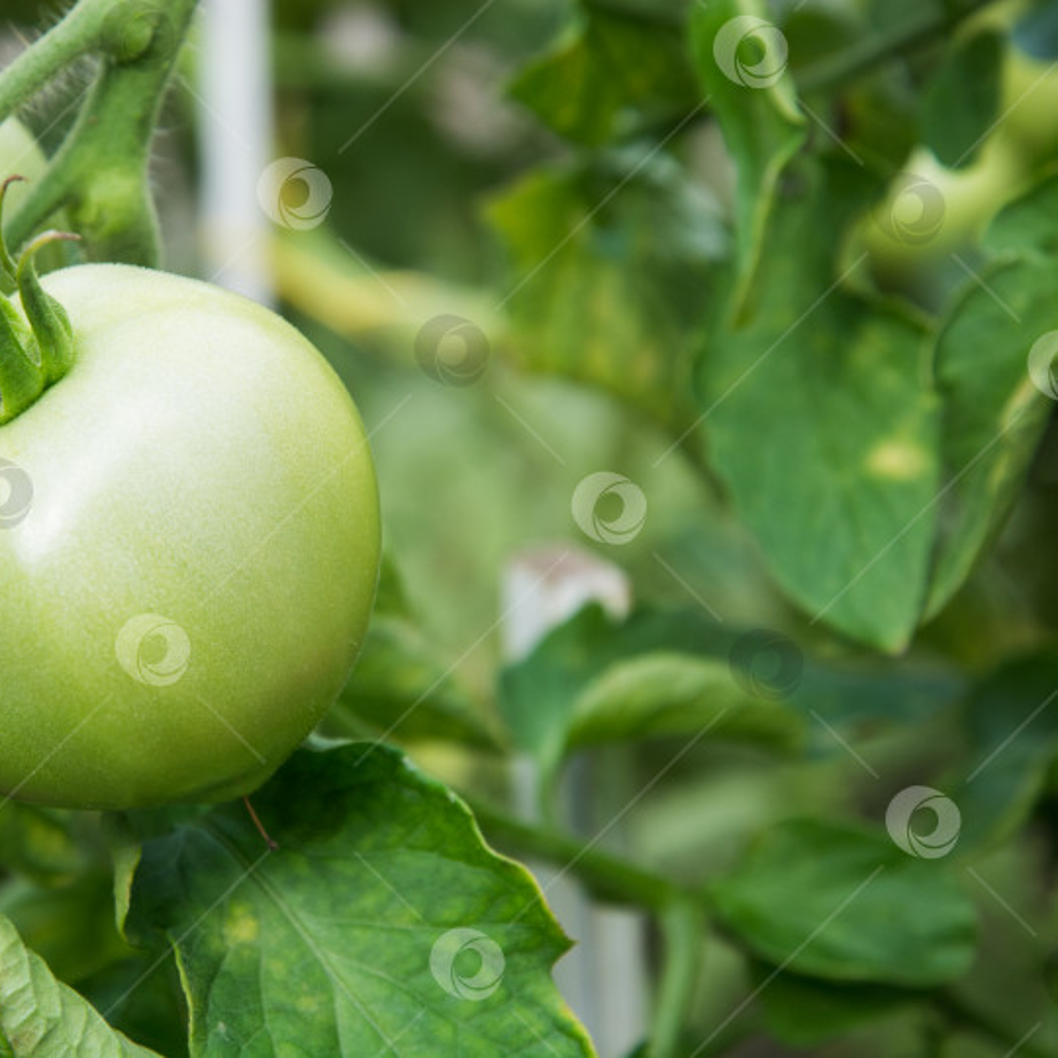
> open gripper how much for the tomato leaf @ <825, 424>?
Roughly 3.9 cm.
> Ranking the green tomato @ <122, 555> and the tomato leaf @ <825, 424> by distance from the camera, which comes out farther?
Looks like the tomato leaf.
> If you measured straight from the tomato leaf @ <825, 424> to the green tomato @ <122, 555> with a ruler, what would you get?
Best guess: 17.3 cm.
